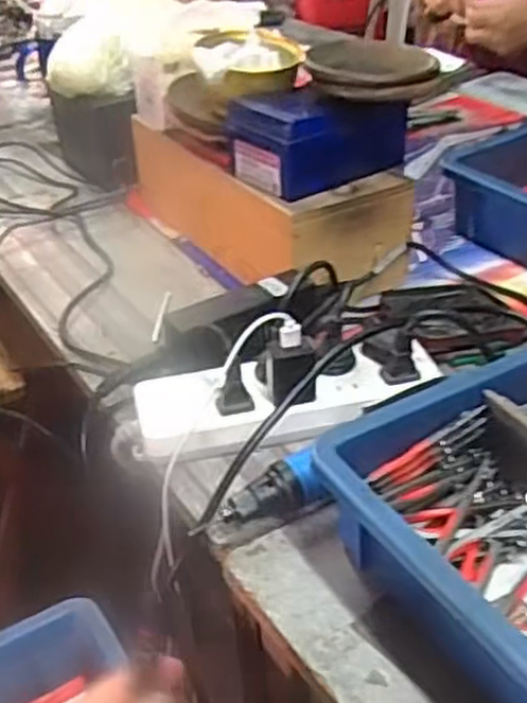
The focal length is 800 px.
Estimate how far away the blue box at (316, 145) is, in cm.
71.2
